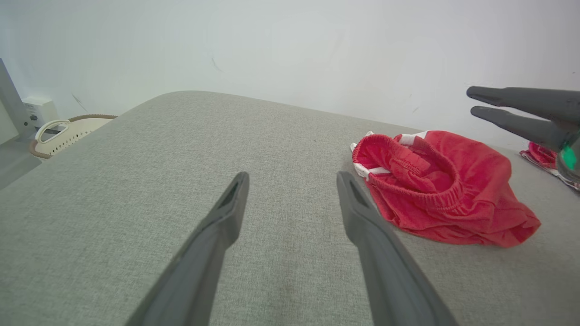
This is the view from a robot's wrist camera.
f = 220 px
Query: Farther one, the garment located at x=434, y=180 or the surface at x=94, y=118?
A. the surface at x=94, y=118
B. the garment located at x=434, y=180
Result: A.
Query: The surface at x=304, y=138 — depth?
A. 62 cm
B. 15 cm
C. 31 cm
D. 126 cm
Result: C.
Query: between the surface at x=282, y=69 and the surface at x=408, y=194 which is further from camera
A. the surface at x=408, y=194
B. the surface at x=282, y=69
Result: B.
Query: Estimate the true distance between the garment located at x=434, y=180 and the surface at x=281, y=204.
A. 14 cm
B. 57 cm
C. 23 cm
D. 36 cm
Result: A.
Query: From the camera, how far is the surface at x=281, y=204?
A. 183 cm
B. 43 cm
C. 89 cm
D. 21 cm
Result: D.
